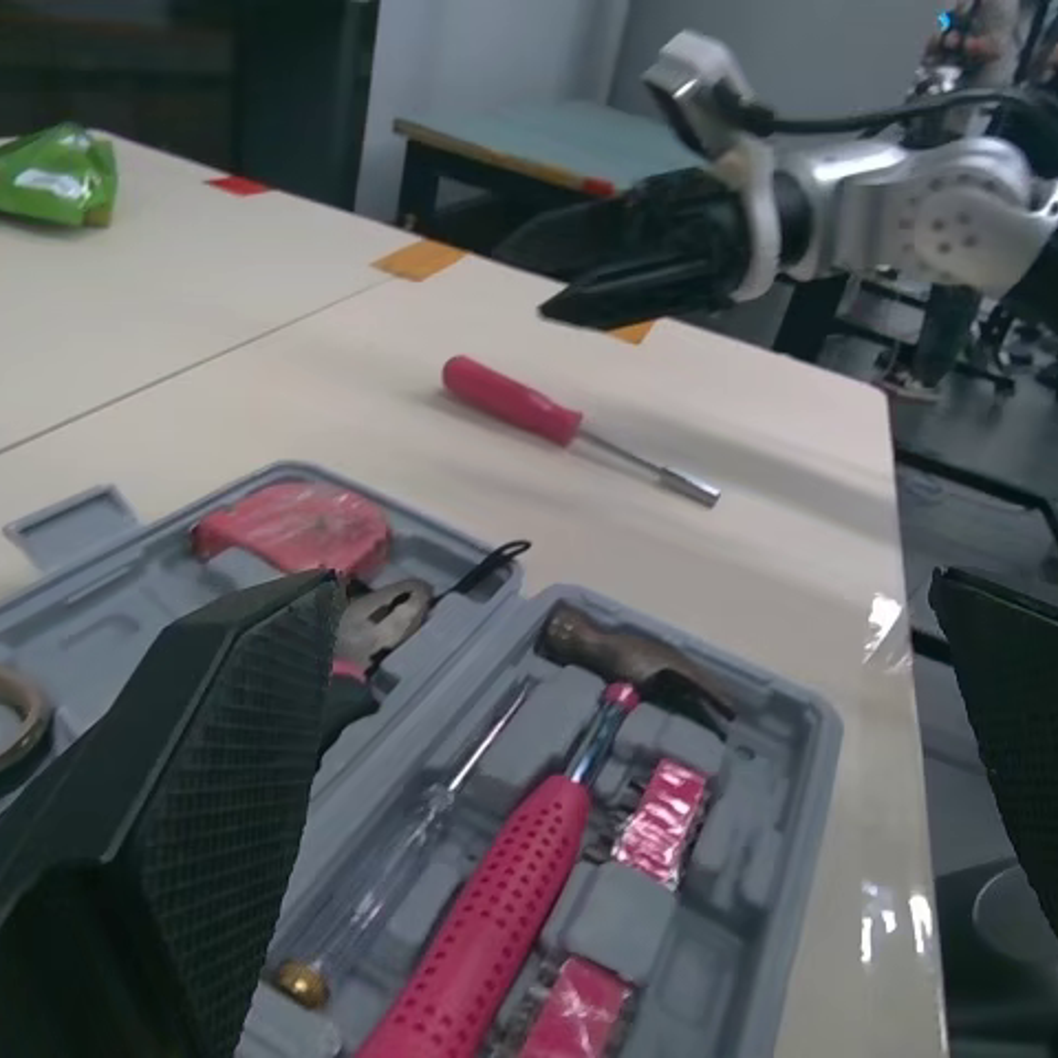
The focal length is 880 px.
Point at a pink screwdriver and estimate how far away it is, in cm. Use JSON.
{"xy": [477, 384], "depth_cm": 48.7}
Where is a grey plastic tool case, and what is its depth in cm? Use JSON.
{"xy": [706, 948], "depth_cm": 23.0}
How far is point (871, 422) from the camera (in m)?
0.65
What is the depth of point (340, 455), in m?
0.42
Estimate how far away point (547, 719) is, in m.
0.28
